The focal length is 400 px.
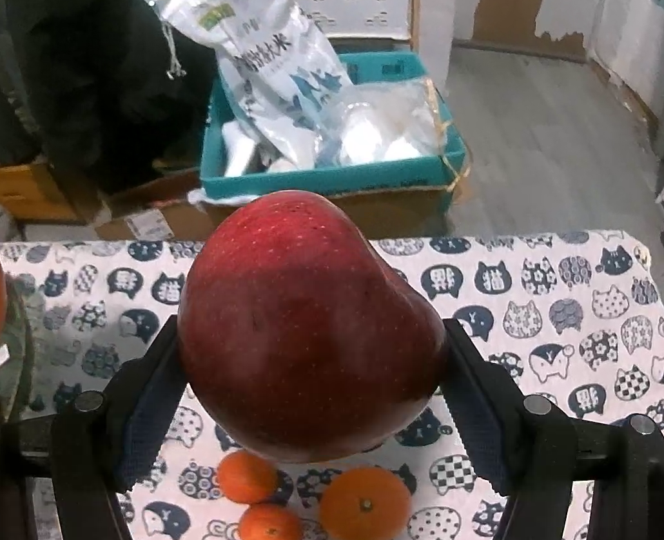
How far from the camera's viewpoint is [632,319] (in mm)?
311

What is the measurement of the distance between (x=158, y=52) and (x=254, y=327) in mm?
593

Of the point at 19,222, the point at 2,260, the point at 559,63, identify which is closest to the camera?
the point at 2,260

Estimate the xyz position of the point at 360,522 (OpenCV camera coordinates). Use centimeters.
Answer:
(2.0, 16.9, 22.6)

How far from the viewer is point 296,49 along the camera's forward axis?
20.85 inches

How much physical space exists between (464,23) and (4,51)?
60.63 inches

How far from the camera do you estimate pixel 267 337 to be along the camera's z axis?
0.251 feet

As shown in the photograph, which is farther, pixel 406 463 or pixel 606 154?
pixel 606 154

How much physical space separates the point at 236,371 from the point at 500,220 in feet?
3.059

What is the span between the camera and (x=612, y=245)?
0.356 meters

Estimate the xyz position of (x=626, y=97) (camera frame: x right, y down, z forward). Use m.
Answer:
(1.228, -0.655, 1.188)

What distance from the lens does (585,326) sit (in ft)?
1.088

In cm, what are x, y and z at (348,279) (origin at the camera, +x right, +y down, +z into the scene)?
(0.3, 0.2, 8.0)

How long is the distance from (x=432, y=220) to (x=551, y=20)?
4.471 feet

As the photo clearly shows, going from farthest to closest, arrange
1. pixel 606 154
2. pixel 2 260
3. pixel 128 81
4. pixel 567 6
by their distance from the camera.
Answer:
pixel 567 6 > pixel 606 154 > pixel 128 81 > pixel 2 260

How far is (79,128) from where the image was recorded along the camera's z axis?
0.505m

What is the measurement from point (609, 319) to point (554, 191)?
74.7 centimetres

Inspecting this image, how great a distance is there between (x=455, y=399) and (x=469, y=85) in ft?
4.565

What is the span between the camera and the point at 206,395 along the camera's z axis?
0.285ft

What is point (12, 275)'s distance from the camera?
0.372 meters

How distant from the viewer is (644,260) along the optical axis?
341 millimetres

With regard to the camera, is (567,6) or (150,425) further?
(567,6)

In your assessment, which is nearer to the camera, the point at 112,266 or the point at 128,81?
the point at 112,266
